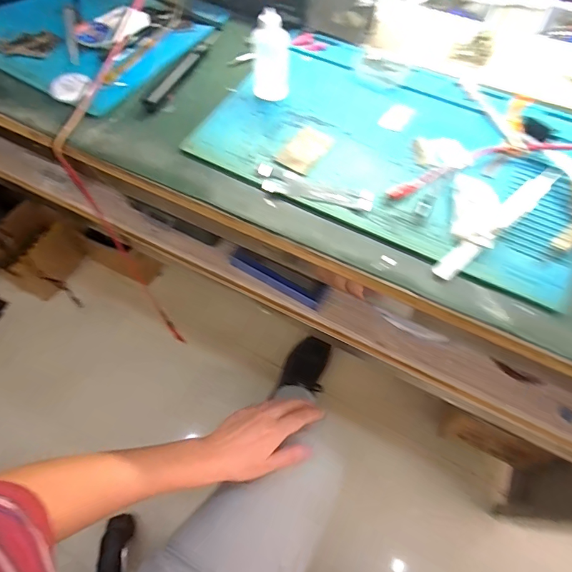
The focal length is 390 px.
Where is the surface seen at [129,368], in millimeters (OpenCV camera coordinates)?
(-456, 241, 1131)

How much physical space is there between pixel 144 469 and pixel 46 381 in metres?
0.86

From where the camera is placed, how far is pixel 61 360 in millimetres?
1118

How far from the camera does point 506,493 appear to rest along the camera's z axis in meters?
0.88

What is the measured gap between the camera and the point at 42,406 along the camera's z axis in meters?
1.08

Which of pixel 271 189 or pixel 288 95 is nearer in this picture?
pixel 271 189

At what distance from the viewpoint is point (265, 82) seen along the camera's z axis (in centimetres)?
42.0

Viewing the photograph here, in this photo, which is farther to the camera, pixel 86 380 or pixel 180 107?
pixel 86 380

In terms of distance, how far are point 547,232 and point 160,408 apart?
104.9 cm

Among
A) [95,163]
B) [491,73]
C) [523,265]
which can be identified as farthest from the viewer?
[491,73]

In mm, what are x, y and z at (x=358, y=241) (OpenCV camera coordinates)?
(65, -40, 348)

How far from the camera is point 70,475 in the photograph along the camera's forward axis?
37.6 cm

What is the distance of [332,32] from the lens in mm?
487

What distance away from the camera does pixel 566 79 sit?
0.44 metres

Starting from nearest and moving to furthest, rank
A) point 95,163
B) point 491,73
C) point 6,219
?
point 95,163 → point 491,73 → point 6,219

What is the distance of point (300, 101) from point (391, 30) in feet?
0.53

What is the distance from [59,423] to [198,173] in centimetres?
100.3

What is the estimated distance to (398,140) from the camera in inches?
15.90

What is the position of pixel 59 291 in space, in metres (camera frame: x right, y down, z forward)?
(-0.664, 0.016, 1.133)

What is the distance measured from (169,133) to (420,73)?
292 mm

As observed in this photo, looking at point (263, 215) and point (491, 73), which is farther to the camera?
point (491, 73)

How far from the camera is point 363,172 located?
1.243ft

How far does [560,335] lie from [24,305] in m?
1.26
